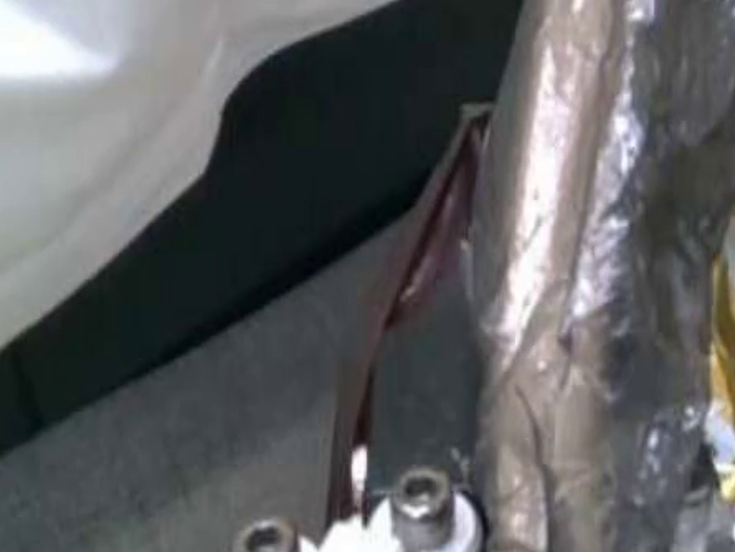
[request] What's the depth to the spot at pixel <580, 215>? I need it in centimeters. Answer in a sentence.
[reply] Seen from the camera, the spot at pixel <580, 215> lies at a depth of 10.3 cm.
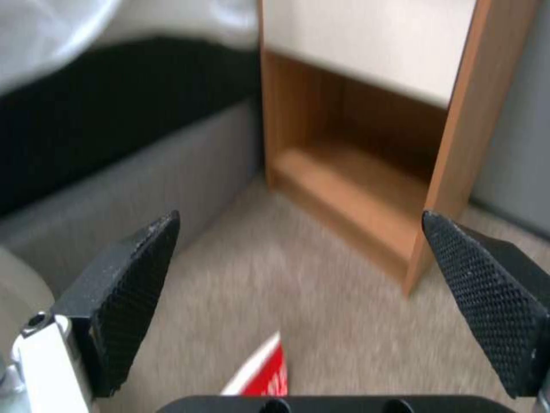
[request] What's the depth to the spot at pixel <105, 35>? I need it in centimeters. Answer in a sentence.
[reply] Seen from the camera, the spot at pixel <105, 35> lies at a depth of 38.9 cm.
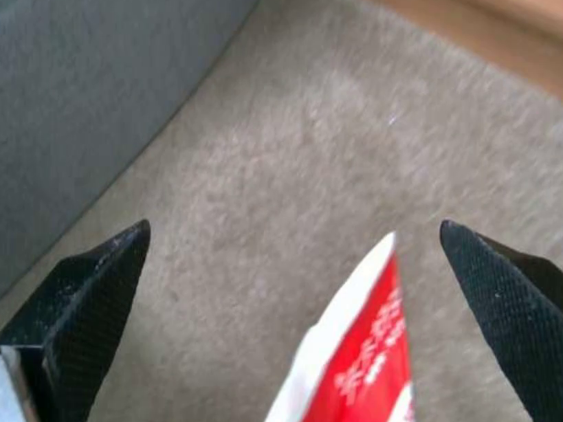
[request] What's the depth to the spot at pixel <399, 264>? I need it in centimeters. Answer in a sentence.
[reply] Seen from the camera, the spot at pixel <399, 264> lies at a depth of 31.9 cm.
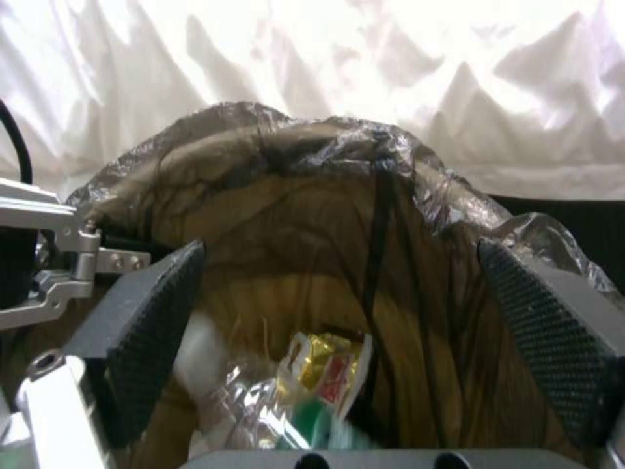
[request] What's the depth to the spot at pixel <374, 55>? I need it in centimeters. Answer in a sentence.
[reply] Seen from the camera, the spot at pixel <374, 55> lies at a depth of 34.4 cm.
